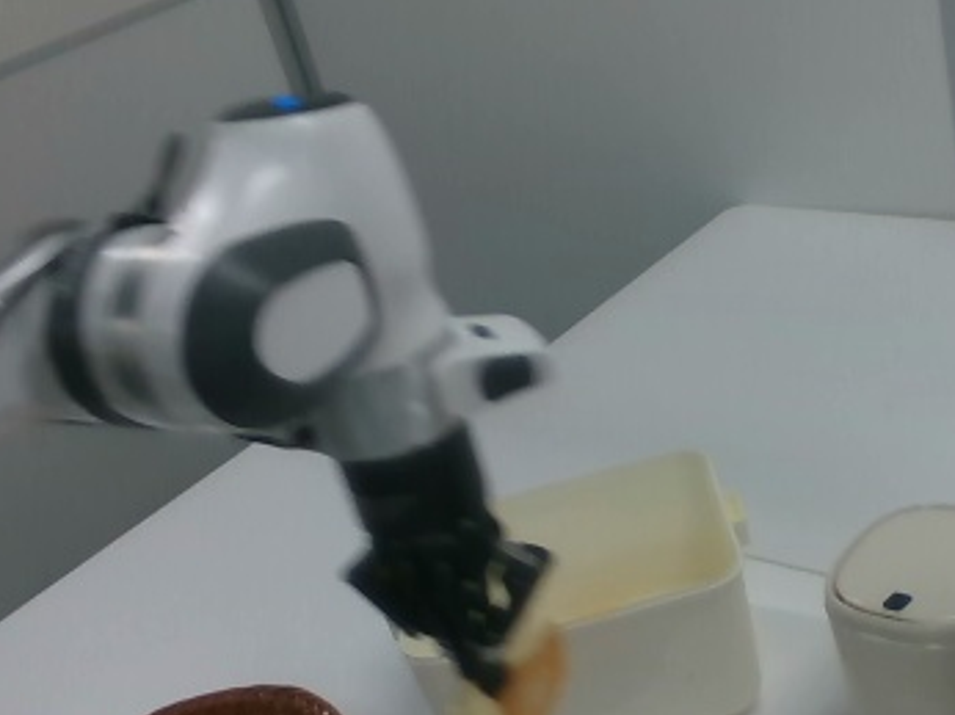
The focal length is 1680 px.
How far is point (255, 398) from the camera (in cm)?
75.5
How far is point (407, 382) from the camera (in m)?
0.847
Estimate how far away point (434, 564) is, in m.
0.921
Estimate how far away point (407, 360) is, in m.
0.843
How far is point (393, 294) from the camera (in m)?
0.831
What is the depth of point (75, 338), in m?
0.768
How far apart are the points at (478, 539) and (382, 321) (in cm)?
14.1
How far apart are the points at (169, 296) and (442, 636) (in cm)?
29.2
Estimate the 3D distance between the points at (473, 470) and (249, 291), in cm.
19.7
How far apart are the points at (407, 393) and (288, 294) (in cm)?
11.2
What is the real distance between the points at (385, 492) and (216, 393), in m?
0.150
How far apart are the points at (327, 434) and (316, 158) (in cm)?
14.9
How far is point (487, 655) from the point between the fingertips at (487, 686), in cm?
3.2
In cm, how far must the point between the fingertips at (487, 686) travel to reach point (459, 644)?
3.7
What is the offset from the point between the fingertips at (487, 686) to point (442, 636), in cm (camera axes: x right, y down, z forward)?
-2.2, -3.1, -2.9
